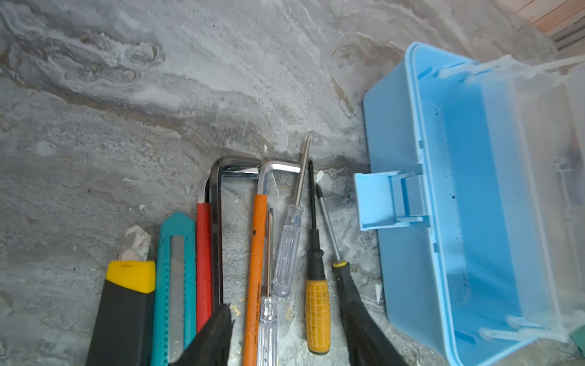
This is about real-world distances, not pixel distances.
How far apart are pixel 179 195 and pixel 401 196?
193mm

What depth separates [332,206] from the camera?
234mm

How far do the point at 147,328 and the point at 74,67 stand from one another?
0.614 feet

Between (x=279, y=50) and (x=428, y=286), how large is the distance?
0.251 meters

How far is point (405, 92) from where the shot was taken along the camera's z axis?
0.205 m

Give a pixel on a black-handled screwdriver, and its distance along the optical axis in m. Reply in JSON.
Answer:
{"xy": [340, 265], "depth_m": 0.213}

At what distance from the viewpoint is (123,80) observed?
177mm

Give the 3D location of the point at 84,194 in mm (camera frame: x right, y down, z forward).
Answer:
(-149, 7, 157)

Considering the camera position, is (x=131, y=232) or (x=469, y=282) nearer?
(x=131, y=232)

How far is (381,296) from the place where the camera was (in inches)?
9.45

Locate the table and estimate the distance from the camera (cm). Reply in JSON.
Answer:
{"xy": [114, 120], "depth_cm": 17.0}

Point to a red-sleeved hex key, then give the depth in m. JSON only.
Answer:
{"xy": [204, 254], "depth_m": 0.174}

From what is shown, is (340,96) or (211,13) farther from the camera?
(340,96)

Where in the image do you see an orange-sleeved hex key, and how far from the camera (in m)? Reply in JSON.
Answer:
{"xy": [255, 258], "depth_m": 0.188}

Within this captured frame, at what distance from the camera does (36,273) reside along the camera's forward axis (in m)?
0.141

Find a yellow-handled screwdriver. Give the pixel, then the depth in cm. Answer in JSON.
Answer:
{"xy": [317, 313], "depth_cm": 19.1}

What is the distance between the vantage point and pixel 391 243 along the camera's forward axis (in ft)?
0.741

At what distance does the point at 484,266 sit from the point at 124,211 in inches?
15.05

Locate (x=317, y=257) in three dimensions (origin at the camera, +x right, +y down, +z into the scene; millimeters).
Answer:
(22, 64, 204)

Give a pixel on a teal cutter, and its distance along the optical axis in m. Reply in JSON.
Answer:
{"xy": [176, 275], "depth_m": 0.166}

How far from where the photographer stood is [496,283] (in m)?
0.259

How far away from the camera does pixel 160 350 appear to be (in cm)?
15.3

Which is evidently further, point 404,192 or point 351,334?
point 404,192
